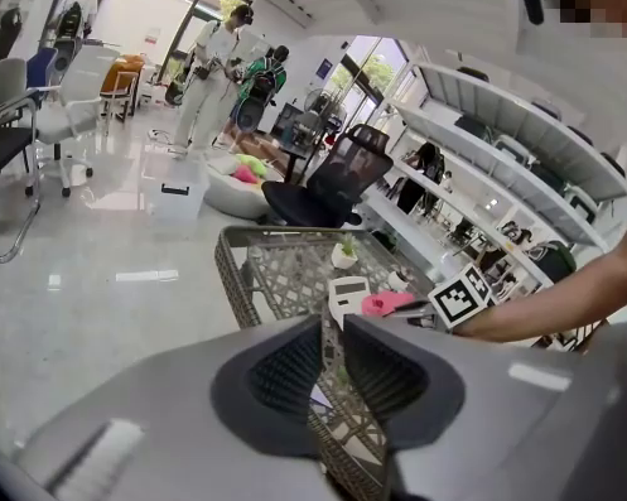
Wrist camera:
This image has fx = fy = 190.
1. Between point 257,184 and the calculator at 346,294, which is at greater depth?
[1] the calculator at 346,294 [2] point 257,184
[2]
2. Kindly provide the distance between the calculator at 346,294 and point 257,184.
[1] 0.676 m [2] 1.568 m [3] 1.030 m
[2]
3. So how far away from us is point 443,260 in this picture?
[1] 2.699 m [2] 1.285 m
[2]
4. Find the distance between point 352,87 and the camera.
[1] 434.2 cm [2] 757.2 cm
[1]
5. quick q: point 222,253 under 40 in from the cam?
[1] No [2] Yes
[2]
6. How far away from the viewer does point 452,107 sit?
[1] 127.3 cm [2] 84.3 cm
[1]
